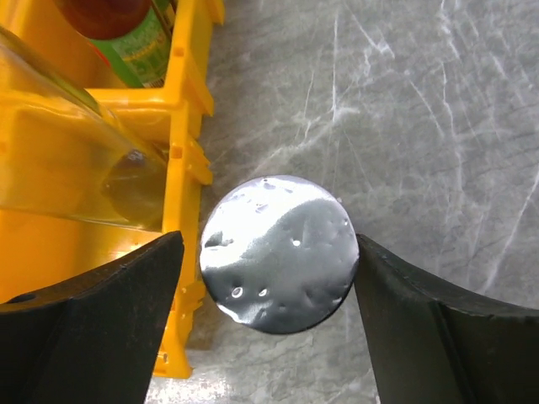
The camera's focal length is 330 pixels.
distance gripper fingertips→the silver cap? Round it.
3 centimeters.

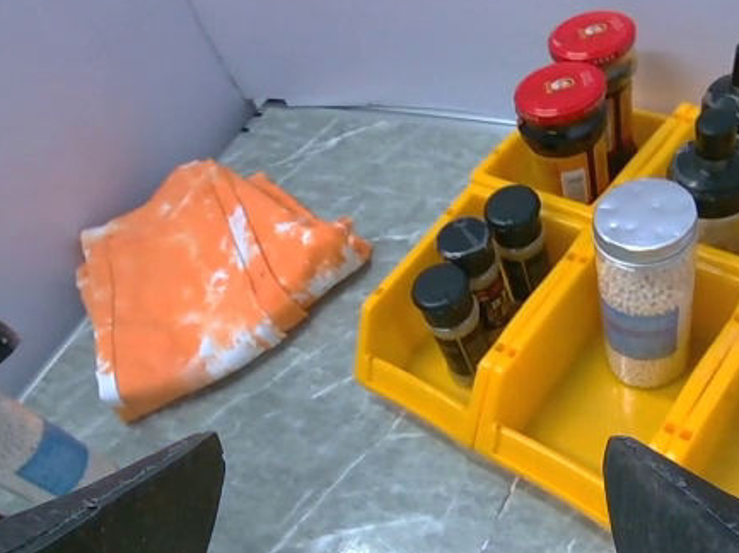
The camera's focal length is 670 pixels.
distance gripper fingertips→the silver cap?
[a] 50 centimeters
[b] 28 centimeters
[c] 16 centimeters
[d] 9 centimeters
[b]

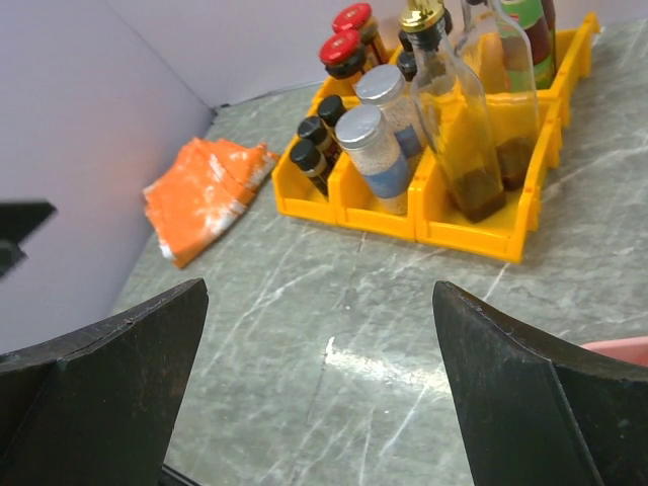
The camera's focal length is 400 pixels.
distance gripper fingertips→the yellow six-bin rack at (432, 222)?
[a] 34 centimeters
[b] 71 centimeters
[c] 8 centimeters
[d] 16 centimeters
[a]

